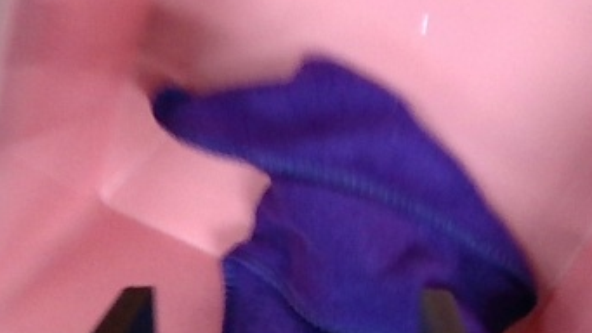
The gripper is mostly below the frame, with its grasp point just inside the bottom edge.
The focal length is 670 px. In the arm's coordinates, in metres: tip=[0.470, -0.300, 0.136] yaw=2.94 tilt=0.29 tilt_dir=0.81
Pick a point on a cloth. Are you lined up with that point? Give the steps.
Cloth: pixel (367, 248)
Going straight down, the gripper lands at: (354, 113)
Gap right in the image ≈ 0.008 m
Gap up in the image ≈ -0.049 m
Image right, in the arm's axes = (cos(yaw), sin(yaw)) = (cos(2.94), sin(2.94)) = (-0.980, 0.200)
Image up, in the arm's axes = (-sin(yaw), cos(yaw)) = (-0.200, -0.980)
Move = gap right * image right + gap up * image up = 0.008 * (-0.980, 0.200) + (-0.049) * (-0.200, -0.980) = (0.002, 0.050) m
Goal = tip + move = (0.470, -0.300) + (0.002, 0.050) = (0.472, -0.250) m
Distance to move = sqrt(0.002^2 + 0.050^2) = 0.050 m
Lined up (within 0.02 m)? 0.050 >= 0.02, so no
